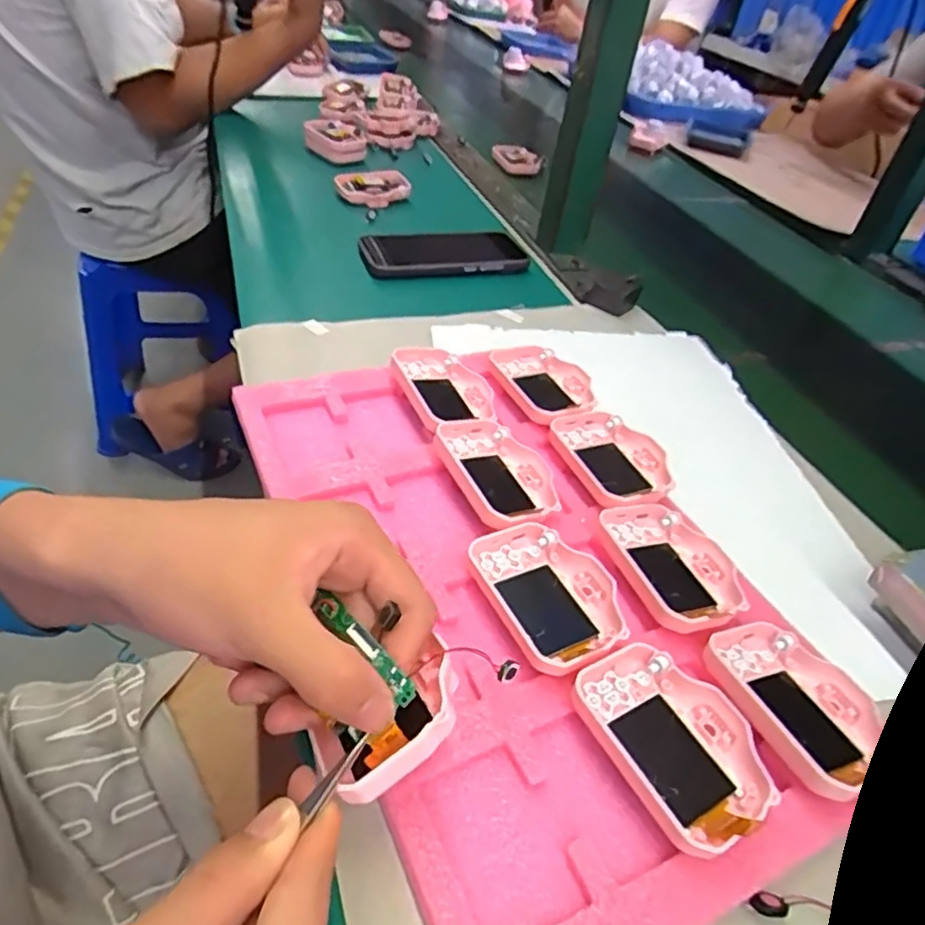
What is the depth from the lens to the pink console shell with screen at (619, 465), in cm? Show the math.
Edge pixels: (583, 413), (653, 502)
True span across the view: about 7.4 cm
Apparent span = sqrt((653 - 583)^2 + (502 - 413)^2) = 113 px
Focal length: about 650 px
Distance from the camera = focal length * true span / apparent span = 650 * 7.4 / 113 = 42.6 cm
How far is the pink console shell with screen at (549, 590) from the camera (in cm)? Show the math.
Edge pixels: (510, 527), (597, 660)
True span across the view: about 8.1 cm
Apparent span = sqrt((597 - 510)^2 + (660 - 527)^2) = 159 px
Distance from the camera = focal length * true span / apparent span = 650 * 8.1 / 159 = 33.1 cm
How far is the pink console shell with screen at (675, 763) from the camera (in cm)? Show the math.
Edge pixels: (613, 652), (748, 835)
True span across the view: about 9.8 cm
Apparent span = sqrt((748 - 613)^2 + (835 - 652)^2) = 227 px
Distance from the camera = focal length * true span / apparent span = 650 * 9.8 / 227 = 28.1 cm
